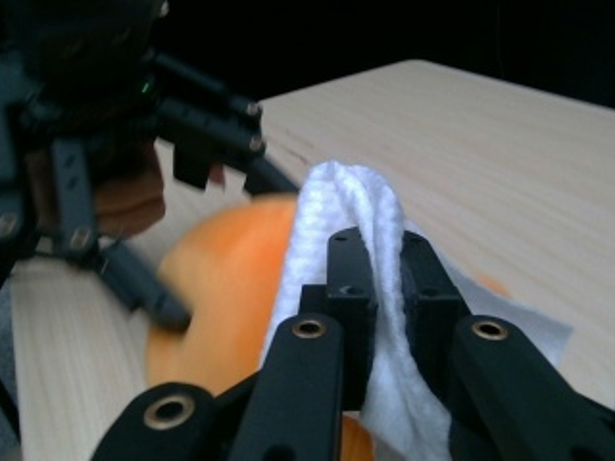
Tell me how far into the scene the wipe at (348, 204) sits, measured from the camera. 12 centimetres
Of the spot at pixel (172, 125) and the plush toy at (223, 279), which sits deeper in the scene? the spot at pixel (172, 125)
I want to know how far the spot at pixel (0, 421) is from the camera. 101 centimetres
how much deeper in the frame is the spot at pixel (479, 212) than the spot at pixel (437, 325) 25 centimetres
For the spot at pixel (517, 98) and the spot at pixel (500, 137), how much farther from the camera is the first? 9 centimetres
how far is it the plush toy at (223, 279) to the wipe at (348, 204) 5 centimetres
